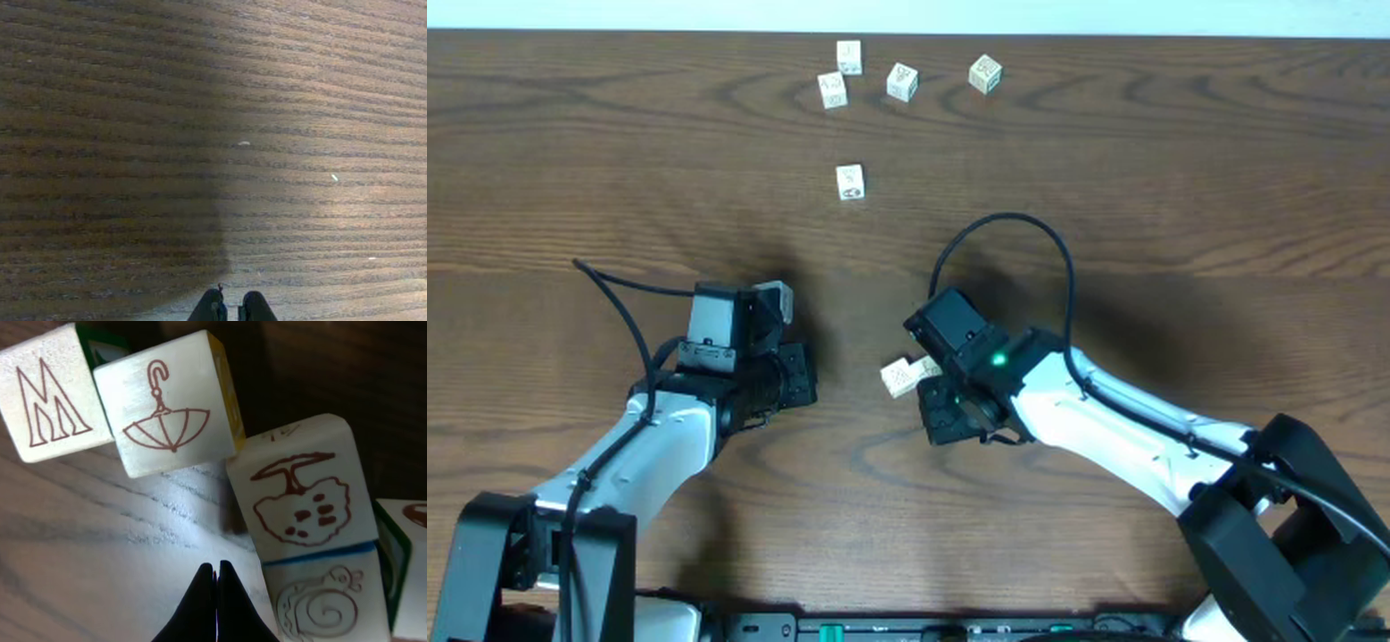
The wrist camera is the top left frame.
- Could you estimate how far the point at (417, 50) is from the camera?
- The camera is separated from the point at (417, 50) by 12.9 cm.
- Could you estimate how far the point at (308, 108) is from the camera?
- The camera is separated from the point at (308, 108) by 11.5 cm.
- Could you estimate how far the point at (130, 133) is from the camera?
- The camera is separated from the point at (130, 133) by 9.8 cm.
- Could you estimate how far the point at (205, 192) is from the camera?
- The camera is separated from the point at (205, 192) by 10.5 cm.
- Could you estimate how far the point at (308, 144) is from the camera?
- The camera is separated from the point at (308, 144) by 11.6 cm.
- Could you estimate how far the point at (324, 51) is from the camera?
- The camera is separated from the point at (324, 51) by 11.6 cm.
